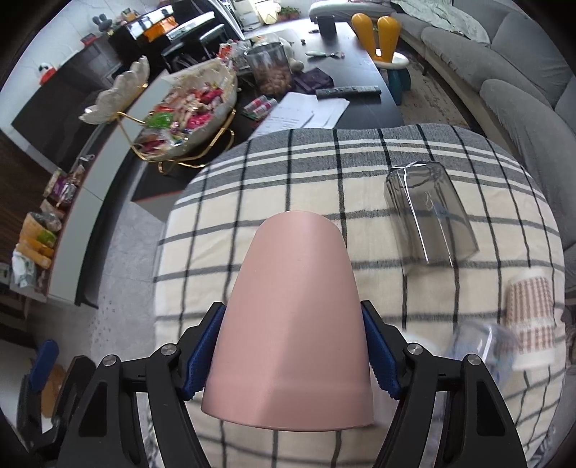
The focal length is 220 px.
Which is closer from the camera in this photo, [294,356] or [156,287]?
[294,356]

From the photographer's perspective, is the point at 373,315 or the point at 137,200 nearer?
the point at 373,315

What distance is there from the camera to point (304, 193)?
247mm

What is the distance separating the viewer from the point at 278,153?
27.9cm

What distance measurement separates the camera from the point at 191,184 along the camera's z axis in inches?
11.94

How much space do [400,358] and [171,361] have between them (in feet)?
0.272

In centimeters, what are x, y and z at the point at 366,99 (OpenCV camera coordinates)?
(17.4, -33.9, 40.6)

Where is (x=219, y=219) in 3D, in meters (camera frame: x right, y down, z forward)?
(-0.088, -0.034, 0.264)

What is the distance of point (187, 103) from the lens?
41.4 cm

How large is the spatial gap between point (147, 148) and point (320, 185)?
415mm

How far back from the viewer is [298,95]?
1.481ft

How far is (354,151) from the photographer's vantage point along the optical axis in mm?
251

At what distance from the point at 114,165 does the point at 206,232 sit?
4.589 feet

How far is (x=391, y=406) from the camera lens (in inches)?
5.84

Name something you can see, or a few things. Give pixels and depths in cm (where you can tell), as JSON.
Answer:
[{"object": "clear smoky cup", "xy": [430, 212]}, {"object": "plaid cloth", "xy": [316, 180], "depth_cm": 24.9}, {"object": "clear plastic cup", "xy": [478, 346]}, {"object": "checked paper cup", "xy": [529, 317]}, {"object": "pink cup", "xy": [293, 320], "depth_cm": 7.8}]

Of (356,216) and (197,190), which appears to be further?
(197,190)

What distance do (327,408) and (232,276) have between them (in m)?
0.189

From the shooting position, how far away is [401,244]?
200mm
